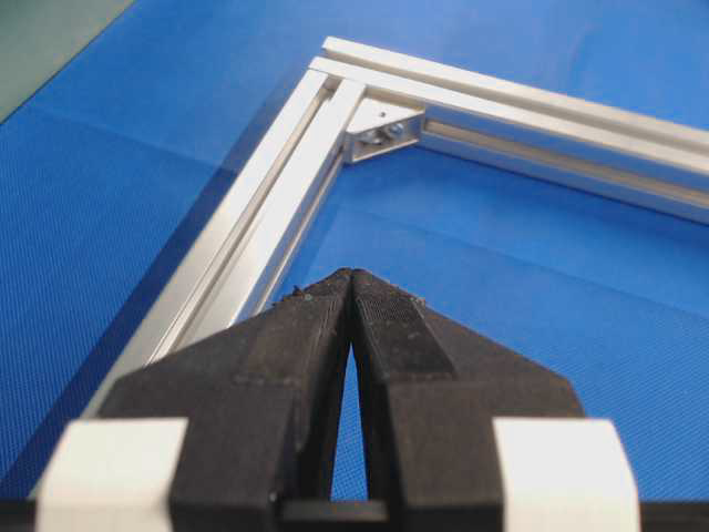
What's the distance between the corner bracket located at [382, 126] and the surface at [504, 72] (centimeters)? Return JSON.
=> {"estimate_cm": 10.4}
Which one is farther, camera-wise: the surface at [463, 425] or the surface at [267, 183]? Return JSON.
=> {"estimate": "surface at [267, 183]"}
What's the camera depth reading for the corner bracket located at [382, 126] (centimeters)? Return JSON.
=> {"estimate_cm": 31.0}
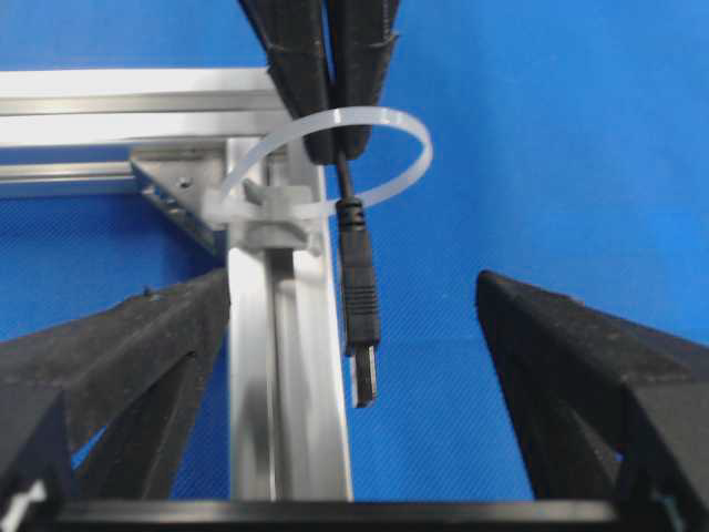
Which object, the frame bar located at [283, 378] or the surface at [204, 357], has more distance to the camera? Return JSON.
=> {"estimate": "frame bar located at [283, 378]"}
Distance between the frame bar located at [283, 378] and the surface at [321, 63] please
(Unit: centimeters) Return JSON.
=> {"estimate_cm": 8.0}
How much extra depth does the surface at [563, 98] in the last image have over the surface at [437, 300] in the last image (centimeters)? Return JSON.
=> {"estimate_cm": 4.8}
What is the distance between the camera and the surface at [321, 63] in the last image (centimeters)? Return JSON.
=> {"estimate_cm": 16.7}
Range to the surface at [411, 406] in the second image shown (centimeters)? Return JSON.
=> {"estimate_cm": 21.0}
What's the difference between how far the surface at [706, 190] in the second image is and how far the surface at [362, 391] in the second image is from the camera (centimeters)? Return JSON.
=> {"estimate_cm": 10.0}
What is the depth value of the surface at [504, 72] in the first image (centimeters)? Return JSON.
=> {"estimate_cm": 37.6}
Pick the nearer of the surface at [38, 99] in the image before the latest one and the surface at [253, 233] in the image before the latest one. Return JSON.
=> {"estimate": "surface at [253, 233] in the image before the latest one"}
